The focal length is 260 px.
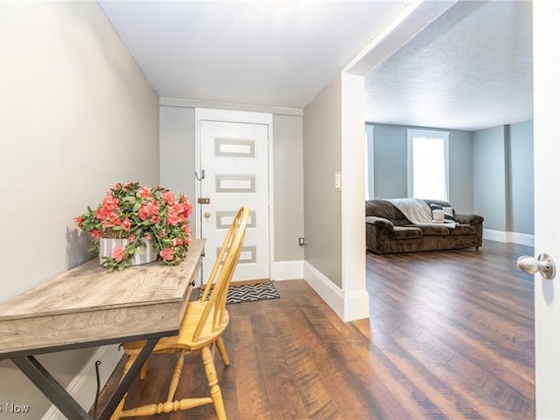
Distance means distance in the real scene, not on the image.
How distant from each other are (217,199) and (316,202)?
1158mm

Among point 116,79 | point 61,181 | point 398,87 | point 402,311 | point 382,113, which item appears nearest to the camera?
point 61,181

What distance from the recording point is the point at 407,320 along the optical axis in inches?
84.8

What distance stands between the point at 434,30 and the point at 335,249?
205 centimetres

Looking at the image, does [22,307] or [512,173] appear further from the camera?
[512,173]

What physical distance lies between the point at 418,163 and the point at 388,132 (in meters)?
1.03

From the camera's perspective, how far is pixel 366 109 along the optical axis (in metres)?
4.53

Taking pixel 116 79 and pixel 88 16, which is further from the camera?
pixel 116 79

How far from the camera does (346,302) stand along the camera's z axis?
2.17 m

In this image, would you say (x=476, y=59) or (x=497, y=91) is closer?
(x=476, y=59)

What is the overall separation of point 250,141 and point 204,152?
22.1 inches

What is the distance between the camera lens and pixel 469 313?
2.24 meters

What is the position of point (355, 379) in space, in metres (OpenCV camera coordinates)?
(0.43, 0.96, 1.47)

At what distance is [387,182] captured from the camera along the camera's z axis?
18.2 feet

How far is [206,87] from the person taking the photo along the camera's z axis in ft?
8.67

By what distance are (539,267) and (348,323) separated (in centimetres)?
169

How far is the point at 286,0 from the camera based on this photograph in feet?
4.76

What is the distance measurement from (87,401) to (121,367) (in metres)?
0.39

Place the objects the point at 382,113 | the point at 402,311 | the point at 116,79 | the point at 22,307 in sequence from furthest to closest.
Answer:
1. the point at 382,113
2. the point at 402,311
3. the point at 116,79
4. the point at 22,307

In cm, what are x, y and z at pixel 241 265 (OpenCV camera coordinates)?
(-45, 67, 319)

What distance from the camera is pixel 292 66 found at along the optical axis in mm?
2194

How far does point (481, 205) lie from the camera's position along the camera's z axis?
19.4 feet

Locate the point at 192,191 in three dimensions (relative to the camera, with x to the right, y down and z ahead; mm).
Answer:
(-994, -215, 3048)
